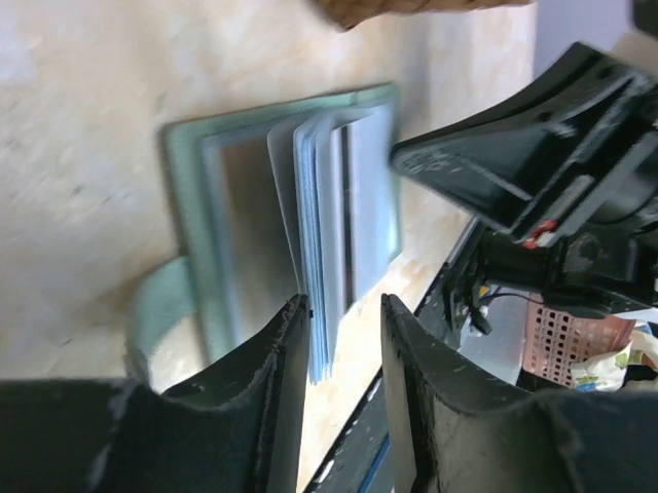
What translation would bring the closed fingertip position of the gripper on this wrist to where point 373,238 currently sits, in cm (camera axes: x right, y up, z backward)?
(1.9, 2.3, -8.8)

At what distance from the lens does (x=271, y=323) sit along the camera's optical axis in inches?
4.59

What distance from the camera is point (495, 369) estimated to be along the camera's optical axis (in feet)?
2.23

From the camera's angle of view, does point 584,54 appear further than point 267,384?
Yes

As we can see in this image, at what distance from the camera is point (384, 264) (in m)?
0.26

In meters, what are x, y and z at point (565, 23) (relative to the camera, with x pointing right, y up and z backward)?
(0.311, 0.294, -0.567)

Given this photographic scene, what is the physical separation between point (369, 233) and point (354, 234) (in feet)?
0.06

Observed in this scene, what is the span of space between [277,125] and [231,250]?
0.166 feet

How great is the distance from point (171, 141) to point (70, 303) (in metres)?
0.06

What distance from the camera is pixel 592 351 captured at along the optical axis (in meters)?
0.79

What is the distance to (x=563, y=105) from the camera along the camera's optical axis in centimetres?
21.5

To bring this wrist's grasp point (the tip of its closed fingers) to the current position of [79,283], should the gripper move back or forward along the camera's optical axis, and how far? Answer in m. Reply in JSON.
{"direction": "back", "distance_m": 0.027}

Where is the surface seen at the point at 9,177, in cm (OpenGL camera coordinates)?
(-7.3, 1.6, -10.4)

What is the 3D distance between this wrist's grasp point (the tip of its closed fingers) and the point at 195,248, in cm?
5.4

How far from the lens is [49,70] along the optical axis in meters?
0.11

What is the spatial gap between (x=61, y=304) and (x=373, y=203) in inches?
5.94

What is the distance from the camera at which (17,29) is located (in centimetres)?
10.0

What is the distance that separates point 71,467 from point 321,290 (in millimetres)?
161

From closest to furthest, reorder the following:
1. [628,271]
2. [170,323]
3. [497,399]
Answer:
[497,399] < [170,323] < [628,271]

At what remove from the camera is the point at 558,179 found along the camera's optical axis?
23.1 centimetres

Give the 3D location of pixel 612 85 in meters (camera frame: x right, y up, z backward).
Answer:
(0.133, 0.075, -0.201)

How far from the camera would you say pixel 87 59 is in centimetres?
11.3

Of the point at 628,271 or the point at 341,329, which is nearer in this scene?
the point at 341,329

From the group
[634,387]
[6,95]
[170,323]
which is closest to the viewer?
[6,95]

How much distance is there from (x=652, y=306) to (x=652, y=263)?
3.6cm

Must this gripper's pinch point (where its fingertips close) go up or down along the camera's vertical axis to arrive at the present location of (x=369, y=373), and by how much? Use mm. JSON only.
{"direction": "down", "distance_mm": 66}

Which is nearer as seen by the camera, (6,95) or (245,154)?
(6,95)
